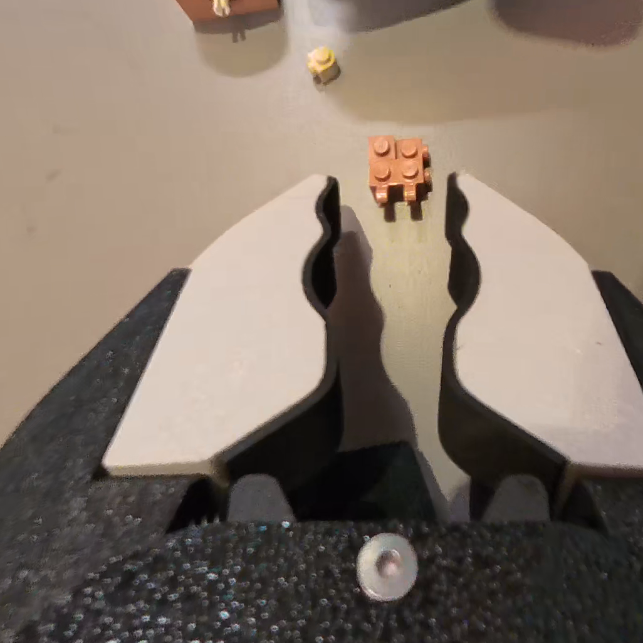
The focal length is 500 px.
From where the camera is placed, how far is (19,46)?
186 mm

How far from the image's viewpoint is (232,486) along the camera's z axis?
0.070 metres

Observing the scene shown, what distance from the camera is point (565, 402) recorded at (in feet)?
0.225

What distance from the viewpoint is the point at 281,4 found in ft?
0.535

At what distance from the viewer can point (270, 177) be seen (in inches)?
6.26

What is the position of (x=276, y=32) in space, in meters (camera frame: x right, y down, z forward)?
(-0.015, -0.101, 0.163)

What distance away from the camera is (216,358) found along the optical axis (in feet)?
0.266

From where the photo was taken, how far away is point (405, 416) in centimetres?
14.4

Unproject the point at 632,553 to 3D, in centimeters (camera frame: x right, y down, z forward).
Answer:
(3.1, 2.2, 5.2)

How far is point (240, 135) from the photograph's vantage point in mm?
163

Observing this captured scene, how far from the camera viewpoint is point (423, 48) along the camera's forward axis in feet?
0.492
